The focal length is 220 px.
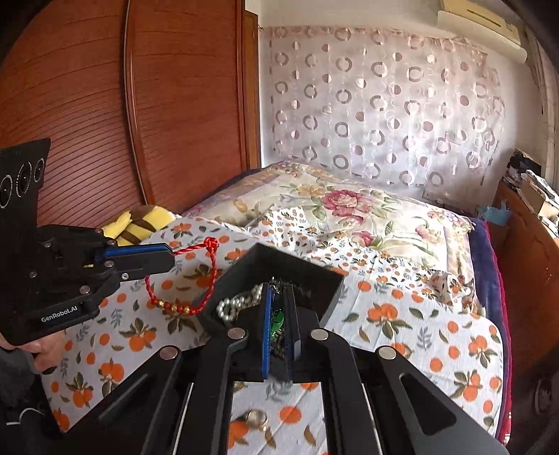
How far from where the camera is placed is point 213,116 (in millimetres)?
1043

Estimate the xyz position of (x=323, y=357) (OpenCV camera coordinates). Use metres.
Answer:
(0.017, 0.048, 0.069)

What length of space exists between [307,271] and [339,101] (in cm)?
194.9

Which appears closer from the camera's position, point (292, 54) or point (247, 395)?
point (247, 395)

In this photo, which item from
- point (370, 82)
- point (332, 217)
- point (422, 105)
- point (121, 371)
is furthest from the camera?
point (370, 82)

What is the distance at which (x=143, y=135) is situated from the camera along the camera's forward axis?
0.729 metres

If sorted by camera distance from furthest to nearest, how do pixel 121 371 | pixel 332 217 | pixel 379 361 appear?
pixel 332 217 > pixel 121 371 > pixel 379 361

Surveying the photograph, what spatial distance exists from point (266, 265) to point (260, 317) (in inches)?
8.23

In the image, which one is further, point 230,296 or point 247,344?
point 230,296

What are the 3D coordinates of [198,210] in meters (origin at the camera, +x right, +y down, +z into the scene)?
(-0.358, -0.077, 0.916)

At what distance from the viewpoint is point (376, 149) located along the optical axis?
1.761 m

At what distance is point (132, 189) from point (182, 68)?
0.613 meters

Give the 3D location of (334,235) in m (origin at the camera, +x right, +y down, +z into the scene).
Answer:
(0.200, 0.029, 0.770)

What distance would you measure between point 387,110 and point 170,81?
166.8cm

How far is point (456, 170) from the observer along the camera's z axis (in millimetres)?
1398

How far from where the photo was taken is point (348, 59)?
56.64 inches

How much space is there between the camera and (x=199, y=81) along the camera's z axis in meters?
0.867

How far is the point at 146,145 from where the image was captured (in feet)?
2.490

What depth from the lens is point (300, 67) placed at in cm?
168.5

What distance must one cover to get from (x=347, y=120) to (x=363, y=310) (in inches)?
75.97

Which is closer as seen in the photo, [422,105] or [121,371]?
[121,371]

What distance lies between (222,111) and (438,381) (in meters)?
1.346

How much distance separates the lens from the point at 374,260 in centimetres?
72.9
